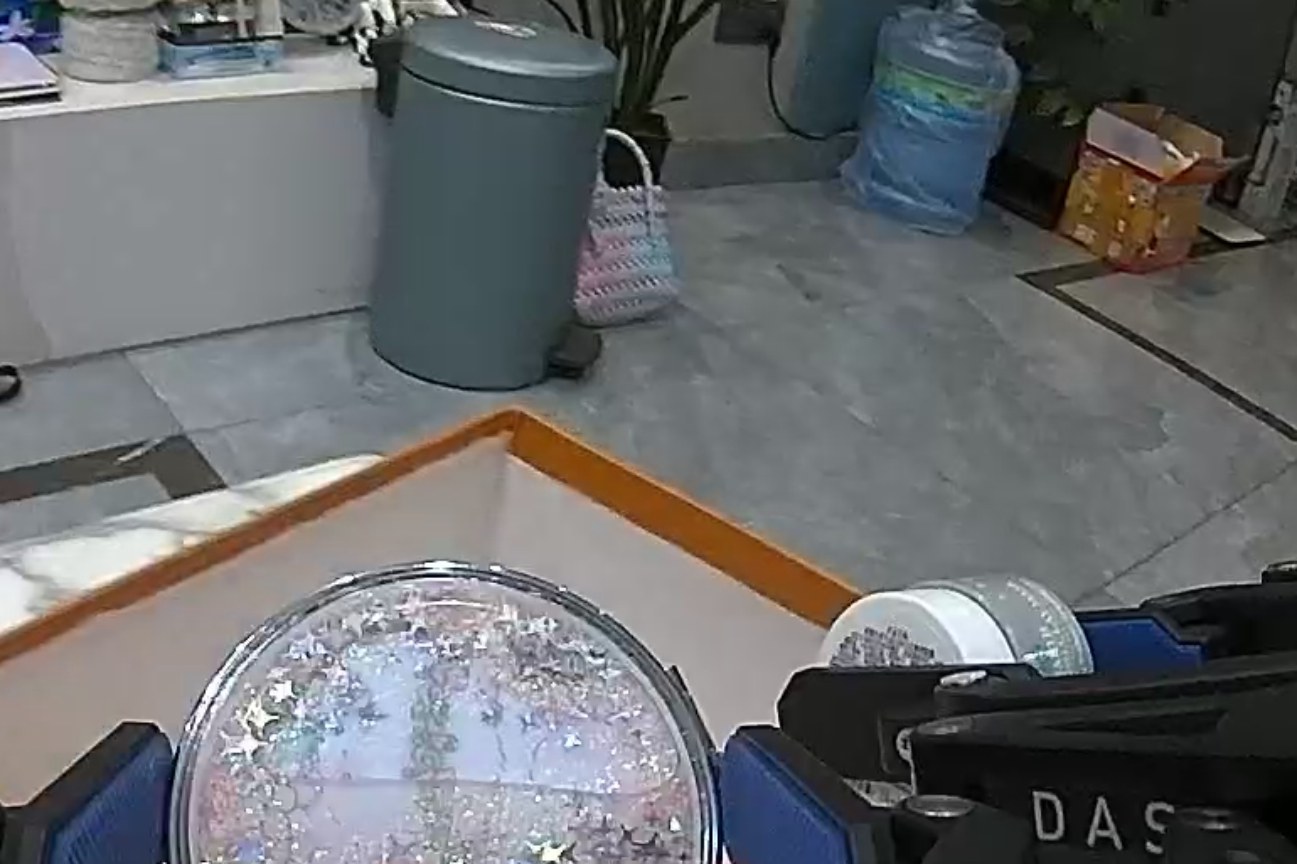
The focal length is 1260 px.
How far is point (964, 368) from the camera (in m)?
1.716
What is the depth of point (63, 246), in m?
1.316
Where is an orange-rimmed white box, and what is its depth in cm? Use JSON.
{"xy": [51, 640], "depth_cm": 26.8}
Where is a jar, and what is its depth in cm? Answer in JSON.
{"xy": [960, 627], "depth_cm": 18.0}
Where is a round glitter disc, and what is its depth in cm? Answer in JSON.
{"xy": [447, 834], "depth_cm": 13.8}
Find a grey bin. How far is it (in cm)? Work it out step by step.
Location: (489, 201)
Endpoints: (449, 386), (513, 25)
Apparent size = √((513 - 449)² + (386 - 25)²) = 367 px
Real size ≈ 41.9 cm
Distance = focal length · real size / apparent size = 1260 · 41.9 / 367 = 143.9 cm
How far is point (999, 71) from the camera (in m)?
2.087
